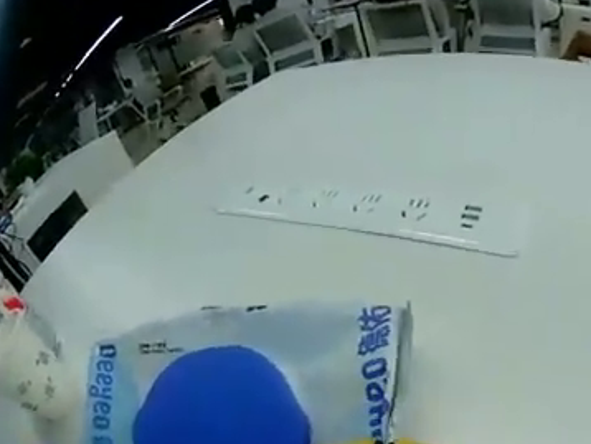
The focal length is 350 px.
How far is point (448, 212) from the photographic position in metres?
0.245

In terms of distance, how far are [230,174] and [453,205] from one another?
29.9cm

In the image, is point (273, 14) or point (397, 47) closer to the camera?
point (397, 47)

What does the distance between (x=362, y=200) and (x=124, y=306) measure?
0.831 feet

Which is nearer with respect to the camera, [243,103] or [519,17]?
[243,103]

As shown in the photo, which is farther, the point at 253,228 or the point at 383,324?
the point at 253,228

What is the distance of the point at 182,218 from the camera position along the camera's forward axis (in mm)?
408

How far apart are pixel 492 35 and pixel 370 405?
8.816 feet

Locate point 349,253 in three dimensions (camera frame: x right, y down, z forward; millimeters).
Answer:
(39, 23, 249)

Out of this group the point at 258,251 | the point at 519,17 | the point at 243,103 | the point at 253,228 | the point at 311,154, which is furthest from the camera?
the point at 519,17

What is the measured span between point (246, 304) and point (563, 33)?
270.4 centimetres

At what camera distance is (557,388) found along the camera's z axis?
0.116 m

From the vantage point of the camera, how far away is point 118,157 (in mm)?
1831

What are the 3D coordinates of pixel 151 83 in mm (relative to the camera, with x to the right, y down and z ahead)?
(-2171, -2063, 4488)

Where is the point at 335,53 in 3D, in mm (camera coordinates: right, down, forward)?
(296, -1587, 2968)

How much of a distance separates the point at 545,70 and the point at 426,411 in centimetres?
63.0

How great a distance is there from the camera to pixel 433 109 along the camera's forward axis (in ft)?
1.360

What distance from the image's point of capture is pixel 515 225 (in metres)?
0.210

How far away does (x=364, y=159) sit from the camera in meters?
0.356

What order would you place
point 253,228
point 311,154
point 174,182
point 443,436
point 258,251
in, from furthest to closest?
point 174,182 > point 311,154 > point 253,228 > point 258,251 > point 443,436

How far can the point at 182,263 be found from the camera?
1.077 feet

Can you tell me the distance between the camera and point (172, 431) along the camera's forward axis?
0.523ft

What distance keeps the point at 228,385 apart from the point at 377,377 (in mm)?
83
